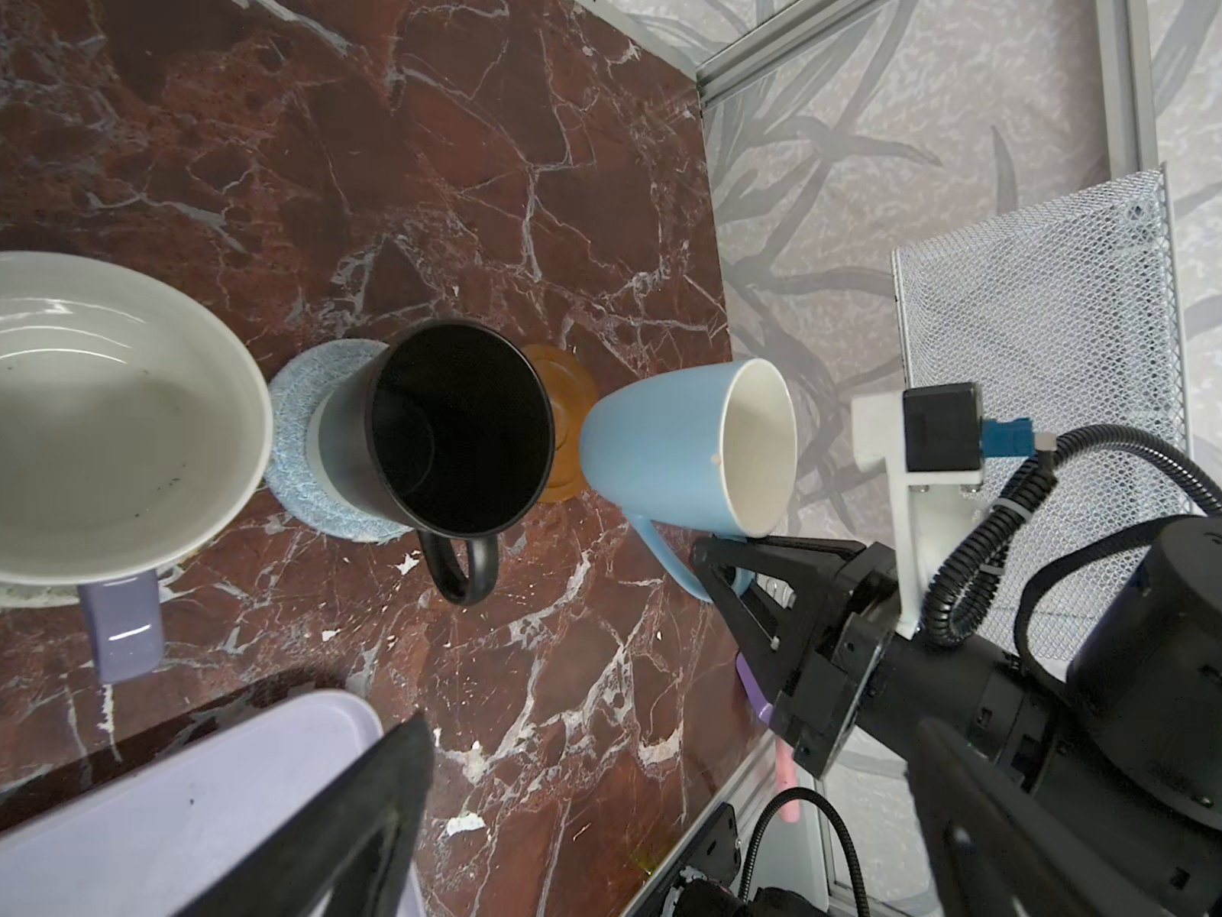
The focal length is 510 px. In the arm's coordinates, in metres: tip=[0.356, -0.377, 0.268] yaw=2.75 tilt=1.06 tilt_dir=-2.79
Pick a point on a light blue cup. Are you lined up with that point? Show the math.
Light blue cup: at (689, 444)
Spot straight below the gripper: (253, 626)
Gap right in the picture ~ 0.111 m
Gap up in the picture ~ 0.078 m
Picture right, in the arm's axes = (cos(yaw), sin(yaw)) = (cos(2.75), sin(2.75)) = (-0.924, 0.382)
Picture up, in the arm's axes = (-sin(yaw), cos(yaw)) = (-0.382, -0.924)
Move = gap right * picture right + gap up * picture up = 0.111 * (-0.924, 0.382) + 0.078 * (-0.382, -0.924) = (-0.132, -0.030) m
Target = tip + move = (0.356, -0.377) + (-0.132, -0.030) = (0.224, -0.407) m
Length of the move = sqrt((-0.132)**2 + (-0.030)**2) = 0.135 m
Lined up (within 0.02 m)? 0.135 >= 0.02, so no
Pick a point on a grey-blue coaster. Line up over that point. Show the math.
Grey-blue coaster: at (311, 374)
Spot straight below the gripper: (253, 626)
Gap right in the picture ~ 0.010 m
Gap up in the picture ~ 0.118 m
Picture right, in the arm's axes = (cos(yaw), sin(yaw)) = (cos(2.75), sin(2.75)) = (-0.924, 0.382)
Picture up, in the arm's axes = (-sin(yaw), cos(yaw)) = (-0.382, -0.924)
Move = gap right * picture right + gap up * picture up = 0.010 * (-0.924, 0.382) + 0.118 * (-0.382, -0.924) = (-0.054, -0.105) m
Target = tip + move = (0.356, -0.377) + (-0.054, -0.105) = (0.302, -0.482) m
Length of the move = sqrt((-0.054)**2 + (-0.105)**2) = 0.118 m
Lined up to begin with (within 0.02 m)? 0.118 >= 0.02, so no
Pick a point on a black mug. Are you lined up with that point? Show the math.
Black mug: at (429, 444)
Spot straight below the gripper: (253, 626)
Gap right in the picture ~ 0.072 m
Gap up in the picture ~ 0.091 m
Picture right, in the arm's axes = (cos(yaw), sin(yaw)) = (cos(2.75), sin(2.75)) = (-0.924, 0.382)
Picture up, in the arm's axes = (-sin(yaw), cos(yaw)) = (-0.382, -0.924)
Move = gap right * picture right + gap up * picture up = 0.072 * (-0.924, 0.382) + 0.091 * (-0.382, -0.924) = (-0.101, -0.057) m
Target = tip + move = (0.356, -0.377) + (-0.101, -0.057) = (0.255, -0.434) m
Length of the move = sqrt((-0.101)**2 + (-0.057)**2) = 0.116 m
Lined up (within 0.02 m)? 0.116 >= 0.02, so no
